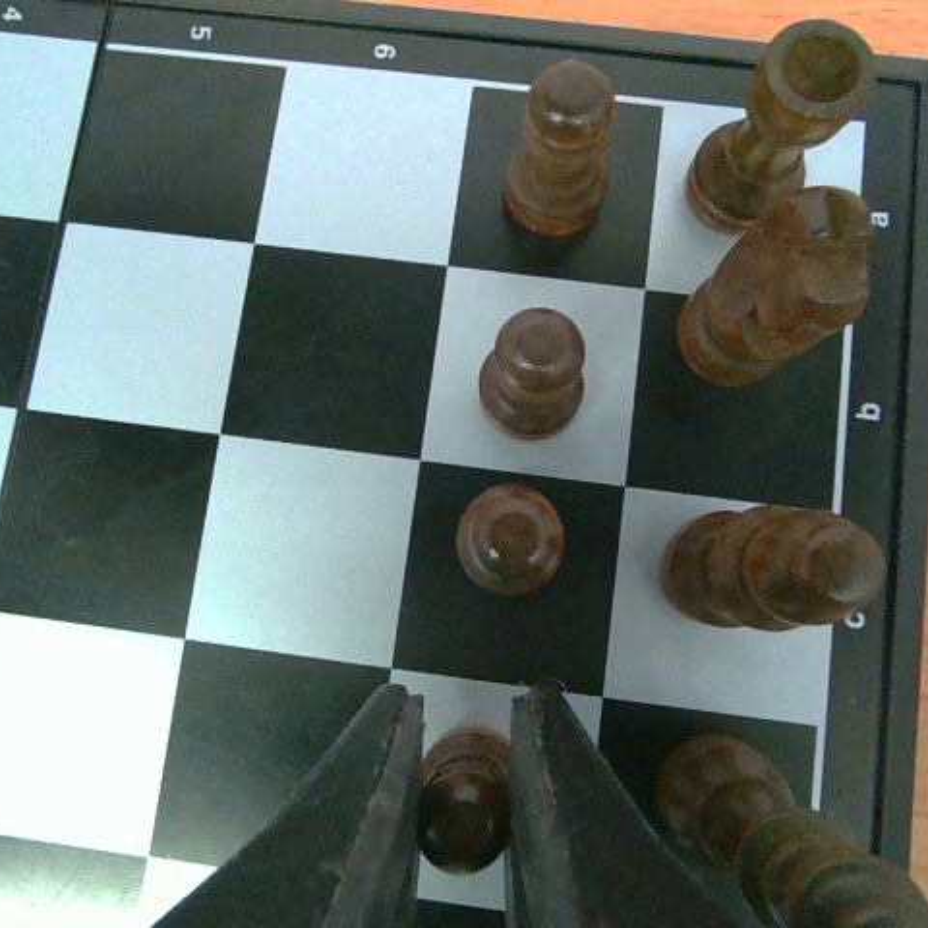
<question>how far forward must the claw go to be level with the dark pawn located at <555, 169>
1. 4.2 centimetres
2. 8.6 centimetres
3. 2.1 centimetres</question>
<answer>1</answer>
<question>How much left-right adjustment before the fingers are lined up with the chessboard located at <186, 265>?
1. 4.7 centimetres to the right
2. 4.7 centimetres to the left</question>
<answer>2</answer>
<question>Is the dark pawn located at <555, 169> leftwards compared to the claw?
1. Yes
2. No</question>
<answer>2</answer>
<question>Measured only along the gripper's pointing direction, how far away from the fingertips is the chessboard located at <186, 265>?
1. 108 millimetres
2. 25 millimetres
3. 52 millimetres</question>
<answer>3</answer>
